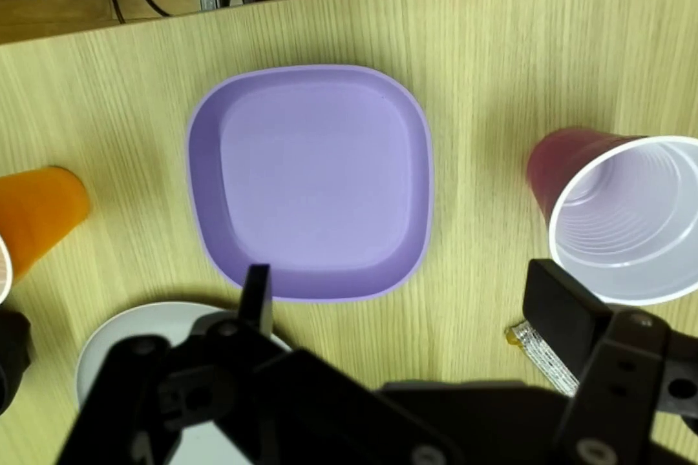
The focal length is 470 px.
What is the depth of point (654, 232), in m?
0.29
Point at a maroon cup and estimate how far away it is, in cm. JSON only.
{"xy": [629, 213], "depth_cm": 30.9}
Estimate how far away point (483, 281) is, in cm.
39.3
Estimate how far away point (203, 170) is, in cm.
37.3
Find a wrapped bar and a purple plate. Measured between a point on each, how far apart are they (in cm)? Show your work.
Wrapped bar: at (545, 361), depth ~ 38.4 cm
Purple plate: at (315, 175), depth ~ 37.8 cm
Offset in the image plane ~ 24.1 cm
Depth offset = 38.4 - 37.8 = 0.6 cm
Straight-line distance = sqrt(offset in the image plane**2 + depth offset**2) = sqrt(24.1**2 + 0.6**2) = 24.1 cm
